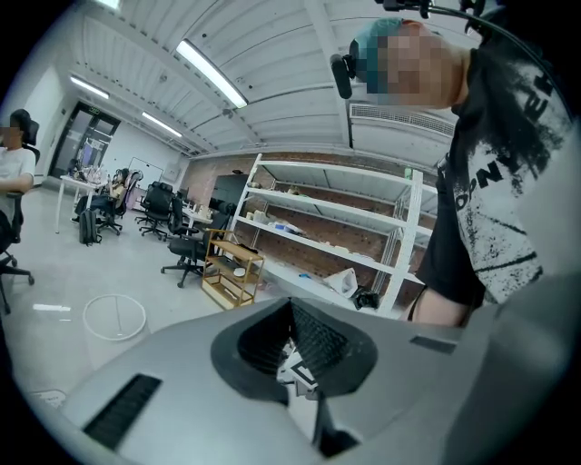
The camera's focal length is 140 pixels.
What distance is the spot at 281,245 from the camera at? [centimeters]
219.8 cm
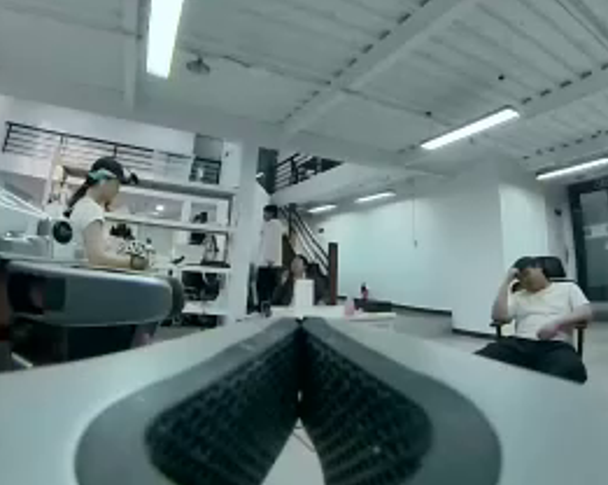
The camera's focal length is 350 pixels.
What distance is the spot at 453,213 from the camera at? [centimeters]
571.0 cm
